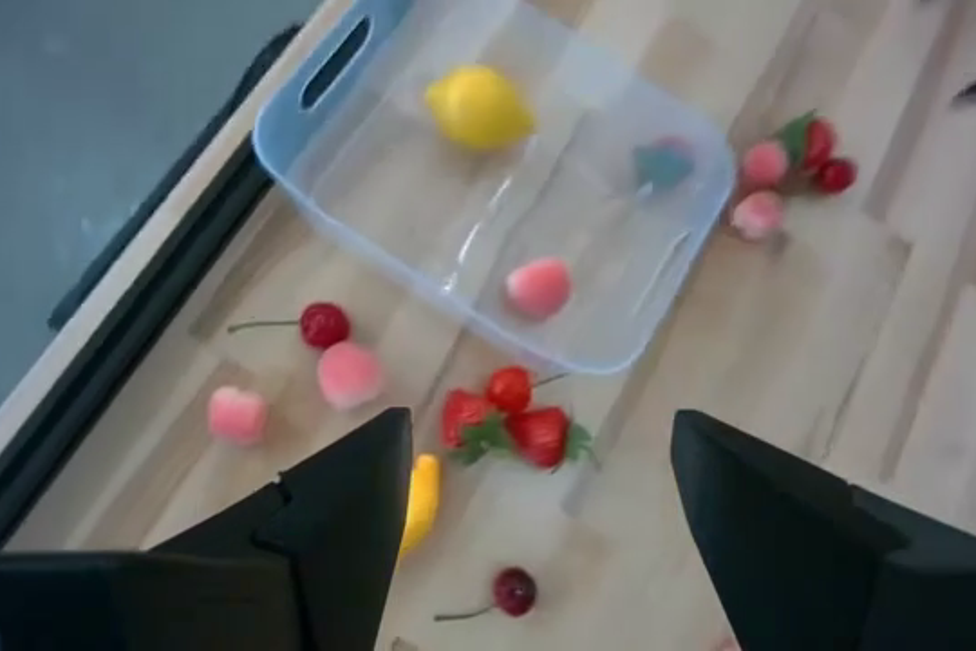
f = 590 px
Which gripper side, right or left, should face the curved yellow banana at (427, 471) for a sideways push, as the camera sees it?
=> left
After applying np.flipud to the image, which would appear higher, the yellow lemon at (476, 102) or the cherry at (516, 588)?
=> the cherry
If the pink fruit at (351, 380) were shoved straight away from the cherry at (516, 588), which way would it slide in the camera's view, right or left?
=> left
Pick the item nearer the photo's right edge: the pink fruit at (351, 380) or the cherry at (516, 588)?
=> the cherry
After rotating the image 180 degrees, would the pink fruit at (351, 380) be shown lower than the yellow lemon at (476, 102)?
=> no
